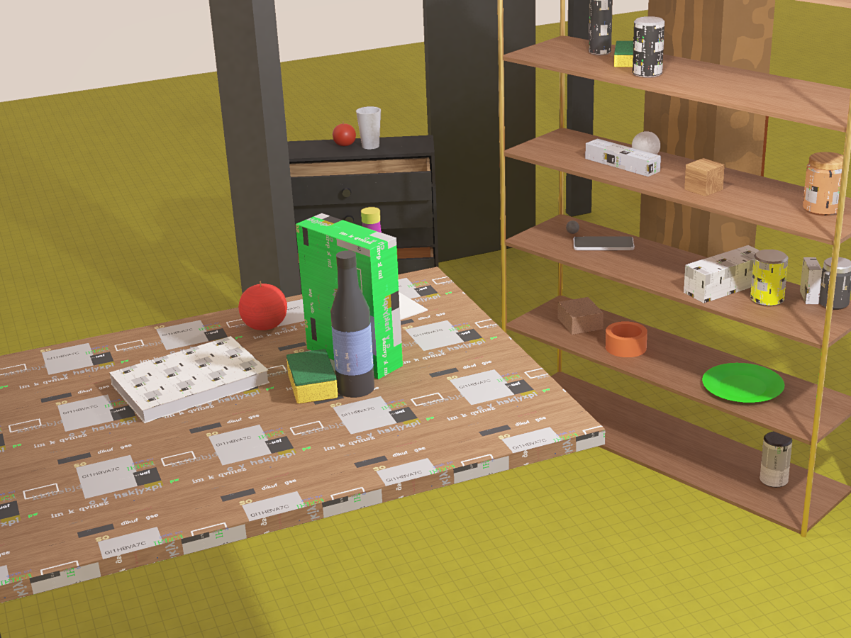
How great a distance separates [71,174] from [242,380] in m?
3.513

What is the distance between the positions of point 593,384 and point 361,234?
5.555 feet

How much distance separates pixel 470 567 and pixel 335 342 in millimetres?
1052

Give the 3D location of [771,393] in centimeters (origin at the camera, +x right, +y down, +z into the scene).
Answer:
(80.1, 17.3, 298.3)

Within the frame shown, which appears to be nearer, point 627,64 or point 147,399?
point 147,399

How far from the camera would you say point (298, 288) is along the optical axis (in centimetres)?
344.5

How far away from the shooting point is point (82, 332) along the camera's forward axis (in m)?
3.986

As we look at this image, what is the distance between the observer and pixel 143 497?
70.40 inches

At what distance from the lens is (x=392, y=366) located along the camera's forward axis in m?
2.076

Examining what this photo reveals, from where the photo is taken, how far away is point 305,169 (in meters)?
3.879

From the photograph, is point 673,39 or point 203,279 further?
point 203,279

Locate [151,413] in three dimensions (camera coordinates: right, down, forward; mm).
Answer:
(-419, 145, 1969)

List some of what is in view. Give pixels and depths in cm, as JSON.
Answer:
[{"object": "sponge", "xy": [311, 376], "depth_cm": 200.1}, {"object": "book", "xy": [188, 378], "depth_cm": 203.8}]

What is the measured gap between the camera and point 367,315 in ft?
6.452

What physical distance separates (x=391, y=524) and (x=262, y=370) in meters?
1.064

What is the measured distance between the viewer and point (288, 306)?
2.311m

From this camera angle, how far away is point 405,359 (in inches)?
83.37

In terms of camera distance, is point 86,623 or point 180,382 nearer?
point 180,382
